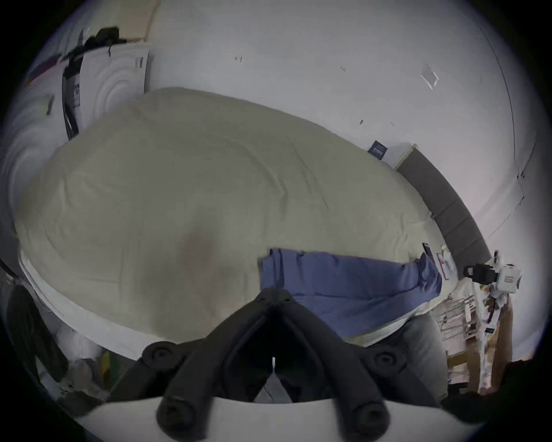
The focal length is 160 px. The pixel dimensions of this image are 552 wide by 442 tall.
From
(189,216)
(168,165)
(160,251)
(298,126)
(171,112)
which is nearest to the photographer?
(160,251)

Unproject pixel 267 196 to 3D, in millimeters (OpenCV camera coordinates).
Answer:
(-17, -50, 328)

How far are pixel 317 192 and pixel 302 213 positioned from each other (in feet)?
0.35

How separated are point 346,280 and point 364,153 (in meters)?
1.09

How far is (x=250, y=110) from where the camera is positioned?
2.236 ft

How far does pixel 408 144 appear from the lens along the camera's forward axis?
1090 millimetres

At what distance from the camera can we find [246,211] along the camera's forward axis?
11.29 inches

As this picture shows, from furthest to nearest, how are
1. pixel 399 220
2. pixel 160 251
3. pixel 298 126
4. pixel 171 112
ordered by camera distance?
pixel 298 126 → pixel 399 220 → pixel 171 112 → pixel 160 251

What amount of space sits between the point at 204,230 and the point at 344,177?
1.652ft

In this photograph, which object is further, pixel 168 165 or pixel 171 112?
pixel 171 112

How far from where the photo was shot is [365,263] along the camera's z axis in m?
0.33

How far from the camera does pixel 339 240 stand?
337 mm

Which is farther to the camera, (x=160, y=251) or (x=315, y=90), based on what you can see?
(x=315, y=90)

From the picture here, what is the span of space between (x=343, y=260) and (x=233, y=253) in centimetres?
21.5

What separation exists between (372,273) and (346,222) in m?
0.14

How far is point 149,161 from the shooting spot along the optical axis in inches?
10.38

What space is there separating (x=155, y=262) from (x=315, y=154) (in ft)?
1.91

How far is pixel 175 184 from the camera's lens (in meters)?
0.26

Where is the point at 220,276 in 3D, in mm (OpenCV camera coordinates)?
(-75, 75, 206)

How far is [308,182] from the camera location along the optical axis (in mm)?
422

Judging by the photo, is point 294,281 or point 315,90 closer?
point 294,281

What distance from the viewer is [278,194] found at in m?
0.34

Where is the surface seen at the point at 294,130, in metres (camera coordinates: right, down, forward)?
(0.082, -0.418, 0.675)
